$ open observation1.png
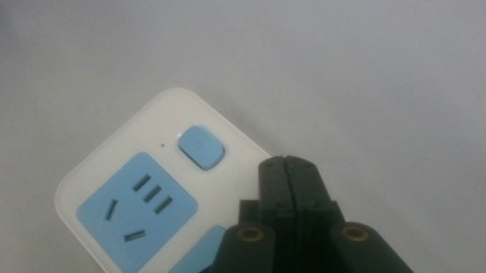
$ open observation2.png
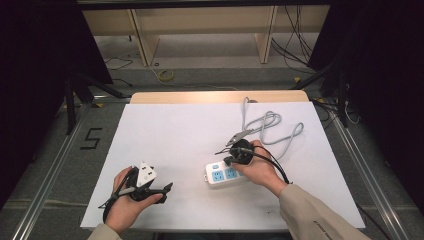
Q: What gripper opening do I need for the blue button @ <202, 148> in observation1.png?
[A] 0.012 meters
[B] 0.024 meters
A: [A]
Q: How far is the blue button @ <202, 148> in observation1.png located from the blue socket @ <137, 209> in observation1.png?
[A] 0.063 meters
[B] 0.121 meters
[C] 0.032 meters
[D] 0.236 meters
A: [C]
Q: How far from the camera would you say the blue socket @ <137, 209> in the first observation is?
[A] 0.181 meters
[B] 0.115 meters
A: [B]
